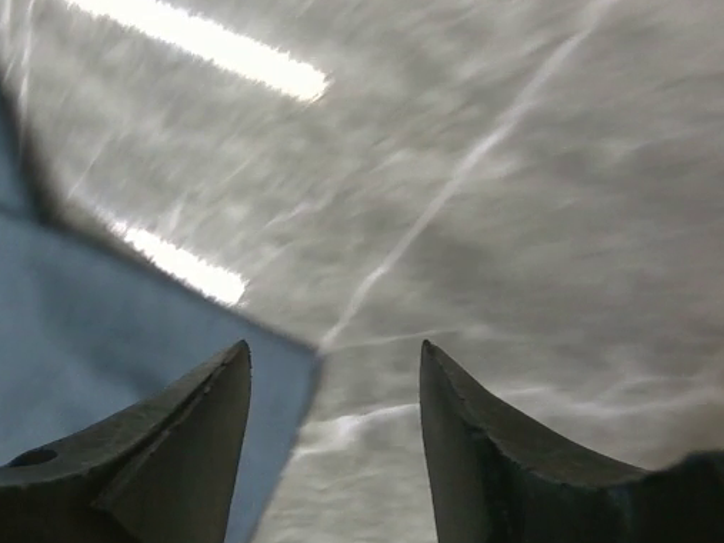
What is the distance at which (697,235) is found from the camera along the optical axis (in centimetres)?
19.3

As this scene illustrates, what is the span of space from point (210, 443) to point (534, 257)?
5.36 inches

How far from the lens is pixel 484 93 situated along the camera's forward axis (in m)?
0.189

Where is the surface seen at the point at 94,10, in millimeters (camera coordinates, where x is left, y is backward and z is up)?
(94, -197, 92)

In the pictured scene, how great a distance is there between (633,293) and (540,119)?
0.070 metres

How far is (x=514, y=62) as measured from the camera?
186 millimetres

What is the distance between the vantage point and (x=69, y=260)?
221 millimetres

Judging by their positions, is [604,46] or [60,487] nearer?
[60,487]

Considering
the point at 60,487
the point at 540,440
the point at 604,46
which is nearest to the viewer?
the point at 60,487

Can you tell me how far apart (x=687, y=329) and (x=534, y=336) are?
0.053 m

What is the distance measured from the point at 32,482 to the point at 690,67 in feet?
0.674

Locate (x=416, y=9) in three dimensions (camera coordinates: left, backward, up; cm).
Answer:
(-1.8, -18.5, 8.6)

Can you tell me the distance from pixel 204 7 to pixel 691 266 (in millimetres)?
190

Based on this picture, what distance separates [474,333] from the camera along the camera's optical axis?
0.211 m

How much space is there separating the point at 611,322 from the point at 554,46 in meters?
0.097

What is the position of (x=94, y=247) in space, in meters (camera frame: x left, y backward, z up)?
(0.105, -0.219, 0.009)

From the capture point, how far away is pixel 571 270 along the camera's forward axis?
201 mm

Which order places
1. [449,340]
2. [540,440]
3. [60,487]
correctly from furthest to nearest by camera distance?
[449,340], [540,440], [60,487]

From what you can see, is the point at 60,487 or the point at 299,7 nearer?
the point at 60,487

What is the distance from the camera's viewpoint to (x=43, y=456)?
0.075m

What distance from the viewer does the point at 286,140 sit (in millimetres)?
201

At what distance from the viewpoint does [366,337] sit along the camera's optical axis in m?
0.216

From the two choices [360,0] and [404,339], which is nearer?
[360,0]
